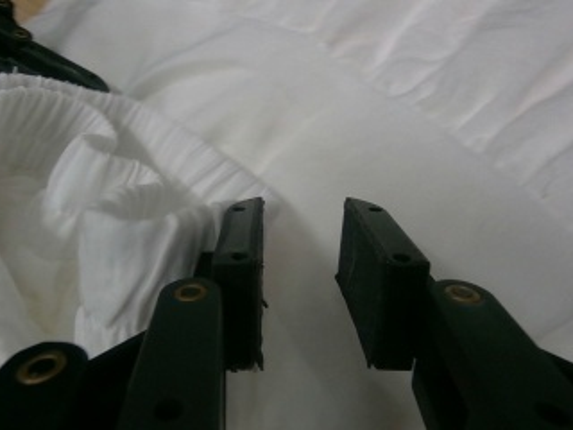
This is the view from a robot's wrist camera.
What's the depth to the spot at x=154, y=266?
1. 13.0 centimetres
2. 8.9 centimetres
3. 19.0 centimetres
2. 8.9 centimetres
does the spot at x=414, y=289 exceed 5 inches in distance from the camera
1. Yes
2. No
2. No
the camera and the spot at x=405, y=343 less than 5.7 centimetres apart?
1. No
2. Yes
1. No
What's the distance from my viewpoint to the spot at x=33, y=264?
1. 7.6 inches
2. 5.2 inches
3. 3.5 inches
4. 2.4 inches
2. 5.2 inches
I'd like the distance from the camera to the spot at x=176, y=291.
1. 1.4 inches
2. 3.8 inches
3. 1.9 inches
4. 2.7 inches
4. 2.7 inches
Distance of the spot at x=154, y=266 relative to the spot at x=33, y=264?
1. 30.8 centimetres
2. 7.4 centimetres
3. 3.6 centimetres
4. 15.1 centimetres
2. 7.4 centimetres
